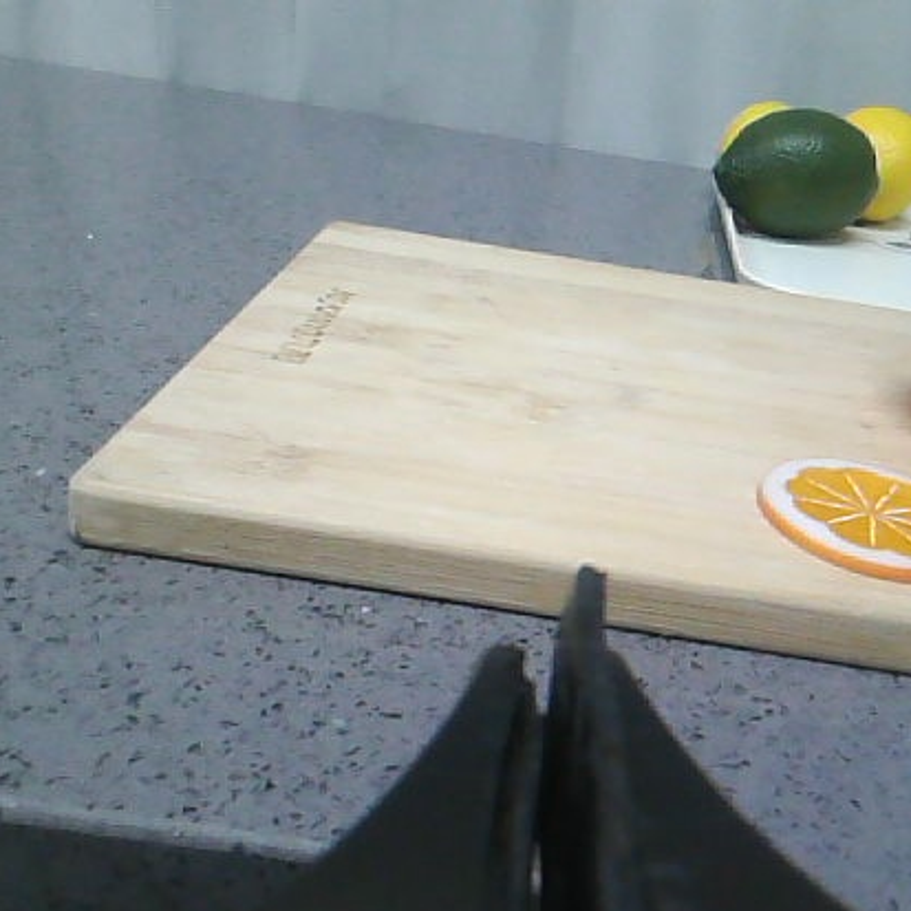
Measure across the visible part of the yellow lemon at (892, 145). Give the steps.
True size ~ 5.9 cm
Endpoints: (886, 107), (904, 209)
Size in pixels = sqrt((904 - 886)**2 + (209 - 107)**2) = 104 px
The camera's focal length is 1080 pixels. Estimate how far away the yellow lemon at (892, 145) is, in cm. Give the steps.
Depth = focal length * true size / size in pixels = 1080 * 5.9 / 104 = 61.3 cm
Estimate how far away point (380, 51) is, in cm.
72.9
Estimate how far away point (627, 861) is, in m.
0.076
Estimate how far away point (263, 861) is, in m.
0.185
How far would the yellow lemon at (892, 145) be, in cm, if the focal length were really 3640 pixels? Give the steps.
Depth = focal length * true size / size in pixels = 3640 * 5.9 / 104 = 206.5 cm
